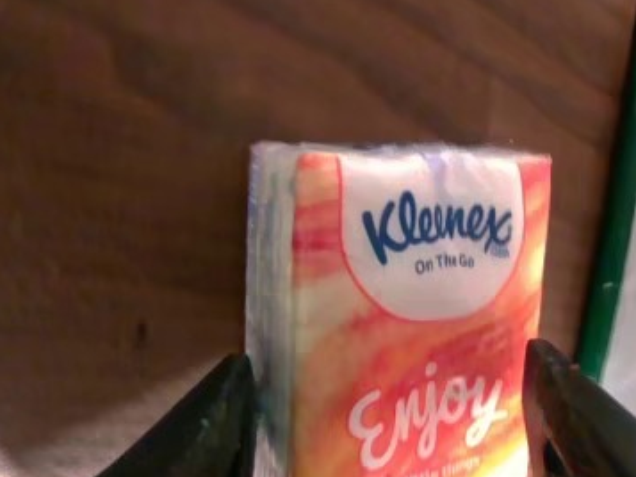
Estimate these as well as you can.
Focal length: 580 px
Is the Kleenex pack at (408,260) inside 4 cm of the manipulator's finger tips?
yep
